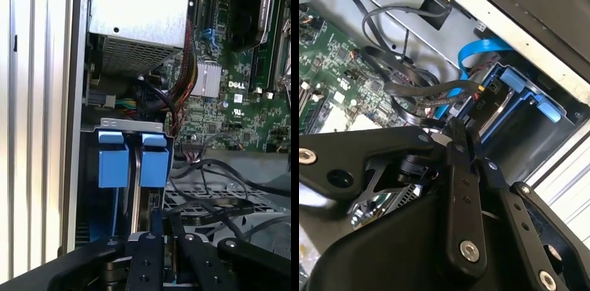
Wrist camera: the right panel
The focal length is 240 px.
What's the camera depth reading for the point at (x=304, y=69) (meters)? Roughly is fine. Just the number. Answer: 0.33
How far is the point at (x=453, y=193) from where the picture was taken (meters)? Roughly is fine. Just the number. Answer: 0.09
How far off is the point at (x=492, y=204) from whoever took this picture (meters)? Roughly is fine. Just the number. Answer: 0.10
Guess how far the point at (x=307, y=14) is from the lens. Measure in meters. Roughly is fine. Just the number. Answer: 0.31
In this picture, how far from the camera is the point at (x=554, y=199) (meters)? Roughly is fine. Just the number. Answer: 0.34
